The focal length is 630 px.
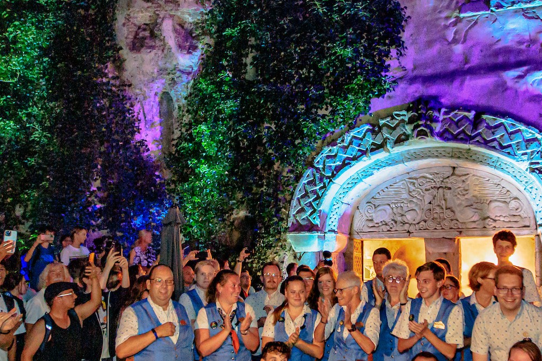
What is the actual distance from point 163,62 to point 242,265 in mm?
4189

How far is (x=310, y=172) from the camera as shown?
9.88 metres

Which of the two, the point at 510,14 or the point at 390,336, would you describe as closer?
the point at 390,336

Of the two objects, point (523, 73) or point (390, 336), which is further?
point (523, 73)

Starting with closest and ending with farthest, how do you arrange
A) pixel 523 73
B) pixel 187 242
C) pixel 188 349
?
pixel 188 349
pixel 523 73
pixel 187 242

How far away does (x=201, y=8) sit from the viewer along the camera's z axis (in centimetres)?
1131

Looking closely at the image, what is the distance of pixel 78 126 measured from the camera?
457 inches

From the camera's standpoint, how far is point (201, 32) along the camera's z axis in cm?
1127

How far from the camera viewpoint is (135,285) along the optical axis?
593 cm

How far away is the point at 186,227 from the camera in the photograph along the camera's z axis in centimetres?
1079

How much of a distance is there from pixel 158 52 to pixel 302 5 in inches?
109

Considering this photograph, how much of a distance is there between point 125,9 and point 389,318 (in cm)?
849

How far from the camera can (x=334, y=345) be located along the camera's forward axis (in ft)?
17.9

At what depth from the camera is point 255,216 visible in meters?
10.2

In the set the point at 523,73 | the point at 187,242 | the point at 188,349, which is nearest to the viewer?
the point at 188,349

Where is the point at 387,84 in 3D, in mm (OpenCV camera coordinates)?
(1803, -1461, 9694)

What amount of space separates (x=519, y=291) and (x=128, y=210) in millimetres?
7810

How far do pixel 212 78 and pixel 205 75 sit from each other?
171mm

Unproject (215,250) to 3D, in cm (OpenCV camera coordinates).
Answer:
(-91, 118, 1048)

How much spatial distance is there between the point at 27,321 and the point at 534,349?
443cm

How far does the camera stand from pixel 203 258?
608 centimetres

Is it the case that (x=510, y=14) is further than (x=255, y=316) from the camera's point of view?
Yes

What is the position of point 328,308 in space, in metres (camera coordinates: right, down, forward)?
(0.54, 1.20, 5.74)
